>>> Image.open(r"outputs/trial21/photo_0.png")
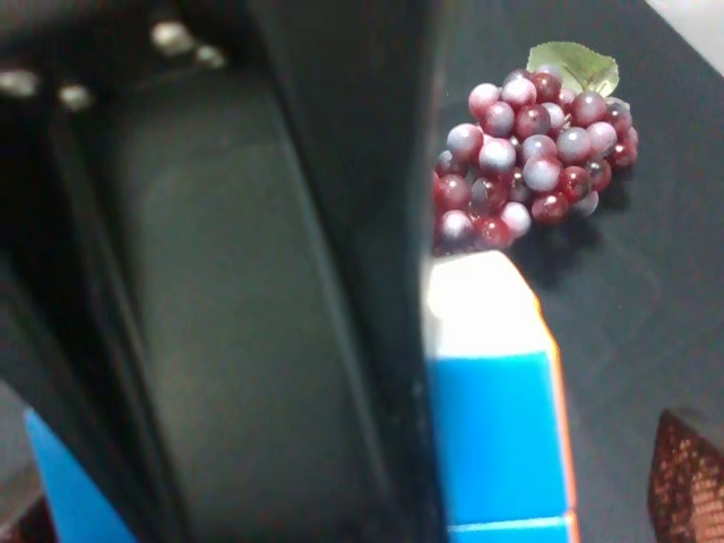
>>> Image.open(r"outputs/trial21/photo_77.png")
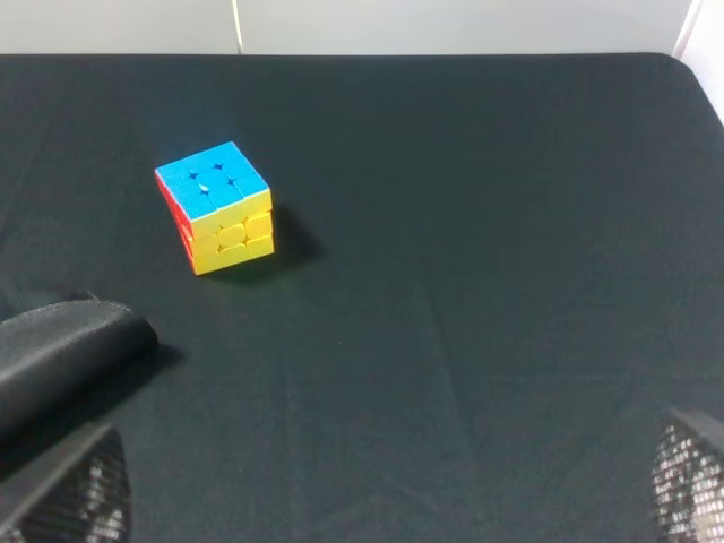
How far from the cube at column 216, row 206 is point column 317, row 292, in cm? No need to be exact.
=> 9 centimeters
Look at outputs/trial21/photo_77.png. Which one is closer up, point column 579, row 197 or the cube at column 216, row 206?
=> the cube at column 216, row 206
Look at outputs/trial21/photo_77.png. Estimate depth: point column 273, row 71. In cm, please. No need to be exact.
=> 64 centimeters
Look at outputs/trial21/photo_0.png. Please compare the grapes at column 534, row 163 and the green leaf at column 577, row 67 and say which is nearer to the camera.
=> the grapes
